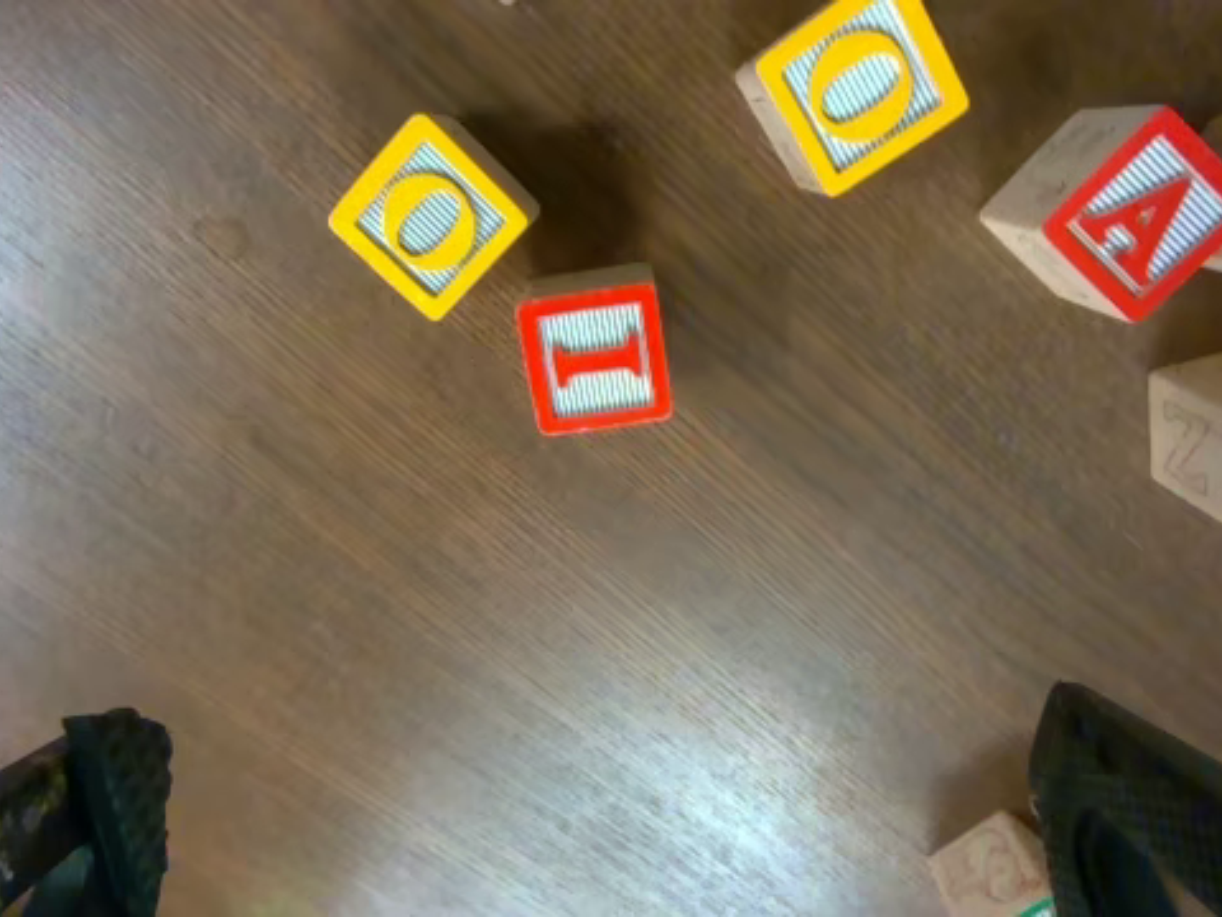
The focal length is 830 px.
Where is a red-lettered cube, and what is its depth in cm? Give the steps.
Pixel: (1118, 207)
Edges: (1051, 140), (1188, 277)
Apparent size = sqrt((1188 - 1051)^2 + (277 - 140)^2) = 194 px
Real size: about 4.0 cm
Depth = focal length * real size / apparent size = 830 * 4.0 / 194 = 17.1 cm
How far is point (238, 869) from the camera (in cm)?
27.8
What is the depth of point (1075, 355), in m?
0.20
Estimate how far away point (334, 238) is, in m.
0.20
